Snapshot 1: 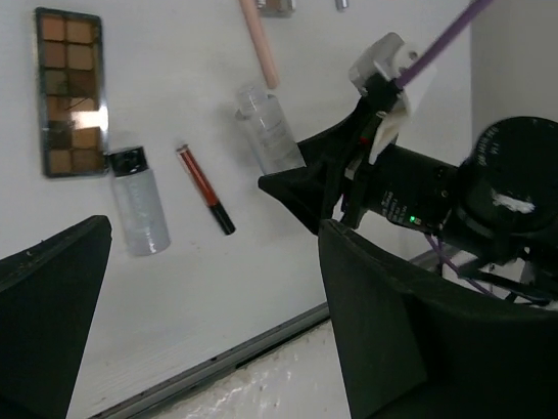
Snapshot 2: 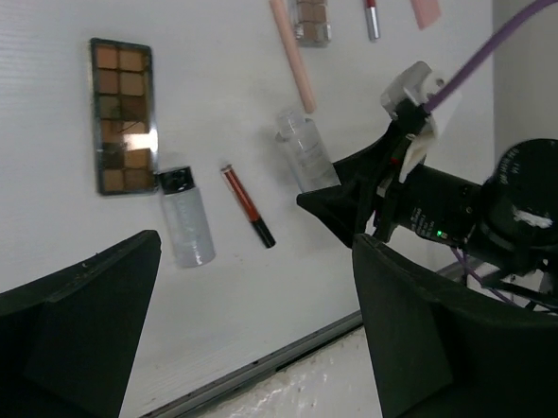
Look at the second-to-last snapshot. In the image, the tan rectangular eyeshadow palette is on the left.
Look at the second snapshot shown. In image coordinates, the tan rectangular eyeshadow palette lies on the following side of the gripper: left.
